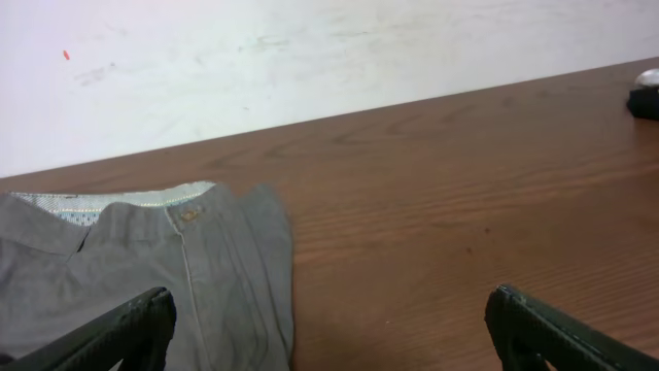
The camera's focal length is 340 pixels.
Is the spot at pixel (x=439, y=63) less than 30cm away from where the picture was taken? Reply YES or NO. NO
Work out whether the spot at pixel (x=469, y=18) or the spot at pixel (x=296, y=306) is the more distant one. the spot at pixel (x=469, y=18)
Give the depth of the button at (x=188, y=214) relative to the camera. approx. 32.6cm
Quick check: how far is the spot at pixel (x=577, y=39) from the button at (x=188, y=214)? approx. 83.3cm
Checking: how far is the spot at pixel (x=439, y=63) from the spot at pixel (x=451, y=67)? approx. 3.0cm
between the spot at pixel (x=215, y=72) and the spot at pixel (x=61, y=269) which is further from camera the spot at pixel (x=215, y=72)
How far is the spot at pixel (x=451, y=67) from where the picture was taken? approx. 65.6cm
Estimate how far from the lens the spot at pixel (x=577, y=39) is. approx. 70.3cm
